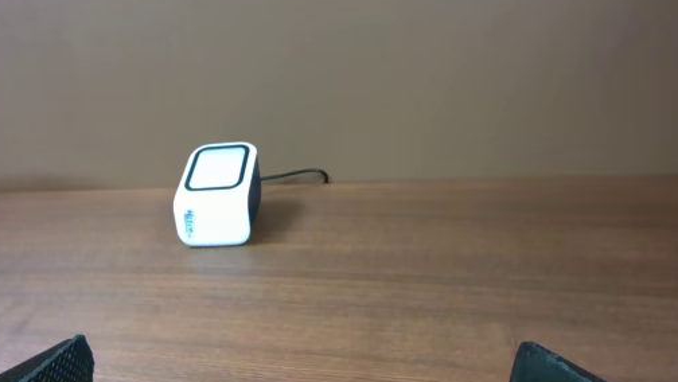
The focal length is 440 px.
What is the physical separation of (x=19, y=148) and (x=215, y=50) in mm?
405

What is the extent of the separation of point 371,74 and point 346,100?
0.05 meters

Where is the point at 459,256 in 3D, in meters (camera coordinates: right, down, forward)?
(0.121, 0.066, 0.453)

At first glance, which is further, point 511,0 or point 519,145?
point 519,145

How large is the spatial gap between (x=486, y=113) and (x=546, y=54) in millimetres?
93

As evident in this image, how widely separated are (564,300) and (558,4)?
33.2cm

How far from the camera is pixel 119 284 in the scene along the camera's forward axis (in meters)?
0.45

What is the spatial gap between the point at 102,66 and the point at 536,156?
2.015 feet

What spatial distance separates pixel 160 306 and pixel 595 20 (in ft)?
1.84

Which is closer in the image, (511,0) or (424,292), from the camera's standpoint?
(424,292)

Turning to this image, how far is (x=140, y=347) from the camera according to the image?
35.6cm

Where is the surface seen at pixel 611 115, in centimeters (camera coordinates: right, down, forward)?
(33.0, -9.2, 56.1)

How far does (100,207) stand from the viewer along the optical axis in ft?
2.07

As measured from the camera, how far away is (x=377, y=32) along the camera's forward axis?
54.7 cm

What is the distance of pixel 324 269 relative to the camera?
0.45m

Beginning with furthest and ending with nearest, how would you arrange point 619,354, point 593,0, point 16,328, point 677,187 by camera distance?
point 677,187 > point 593,0 > point 16,328 > point 619,354

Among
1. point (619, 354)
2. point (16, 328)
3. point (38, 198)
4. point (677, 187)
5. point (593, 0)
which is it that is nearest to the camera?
point (619, 354)

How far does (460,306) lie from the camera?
0.38m

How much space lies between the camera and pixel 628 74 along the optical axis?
53.8cm

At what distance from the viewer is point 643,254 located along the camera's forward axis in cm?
43.6

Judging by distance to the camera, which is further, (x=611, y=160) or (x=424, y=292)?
(x=611, y=160)

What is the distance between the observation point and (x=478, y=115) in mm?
579

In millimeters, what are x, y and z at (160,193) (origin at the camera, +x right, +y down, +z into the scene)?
(-282, 3, 666)
